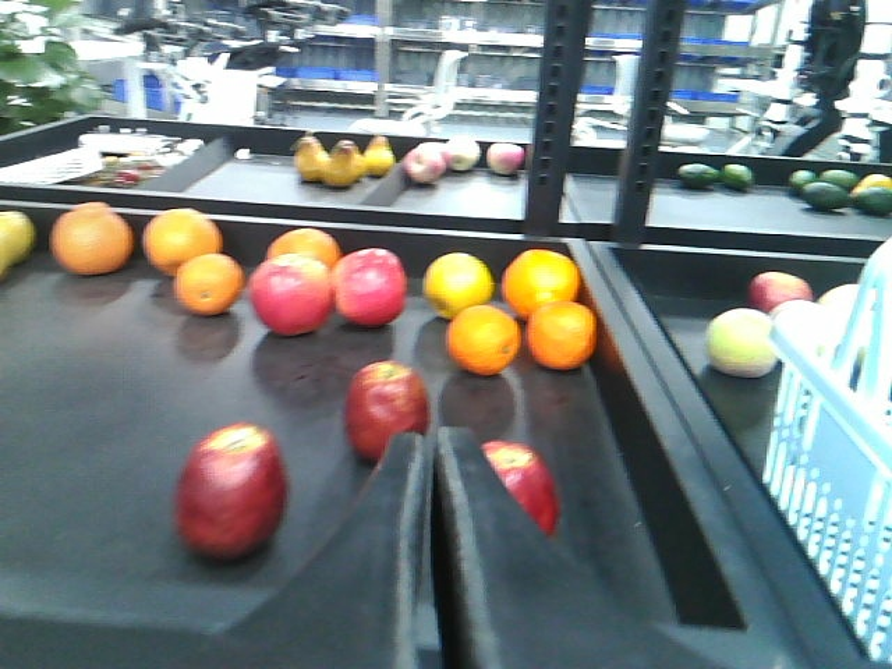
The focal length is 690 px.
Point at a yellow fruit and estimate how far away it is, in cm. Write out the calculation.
Pixel: (460, 282)
Edge pixels: (425, 296), (488, 268)
Size in the image = sqrt((488 - 425)^2 + (296 - 268)^2) = 69 px
Actual size ≈ 8.6 cm
Distance from the camera = focal length * actual size / size in the image = 690 * 8.6 / 69 = 86.0 cm
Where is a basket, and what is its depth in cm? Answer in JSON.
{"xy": [828, 466], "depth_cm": 44.8}
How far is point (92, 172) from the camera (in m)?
1.315
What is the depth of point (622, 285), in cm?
82.8
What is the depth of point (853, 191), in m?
1.575
